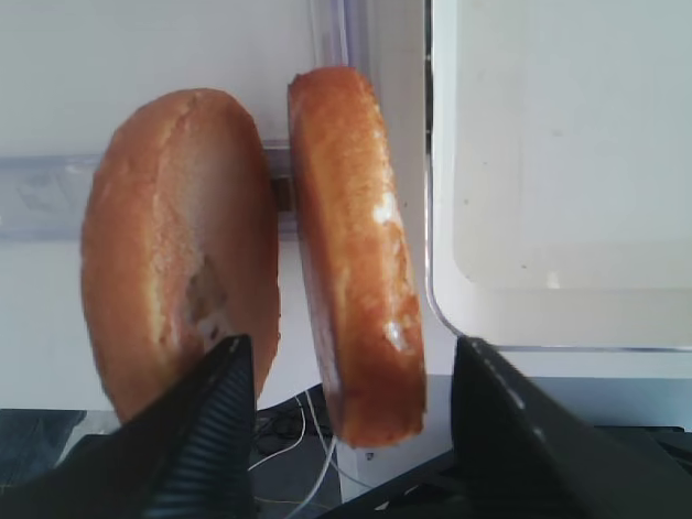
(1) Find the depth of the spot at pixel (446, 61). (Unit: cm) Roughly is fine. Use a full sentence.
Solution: Looking through the camera, the spot at pixel (446, 61) is about 16 cm away.
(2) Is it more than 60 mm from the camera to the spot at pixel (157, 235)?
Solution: yes
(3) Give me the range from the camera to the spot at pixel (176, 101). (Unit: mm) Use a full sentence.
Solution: The spot at pixel (176, 101) sits 125 mm from the camera.
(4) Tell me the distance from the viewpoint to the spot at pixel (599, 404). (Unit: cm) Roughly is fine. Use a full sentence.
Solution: From the viewpoint of this photo, the spot at pixel (599, 404) is 51 cm away.
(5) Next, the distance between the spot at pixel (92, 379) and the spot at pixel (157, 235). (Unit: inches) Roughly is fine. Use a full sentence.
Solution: Measured point to point, the spot at pixel (92, 379) and the spot at pixel (157, 235) are 7 in apart.
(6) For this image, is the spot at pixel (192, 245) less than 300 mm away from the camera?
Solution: yes
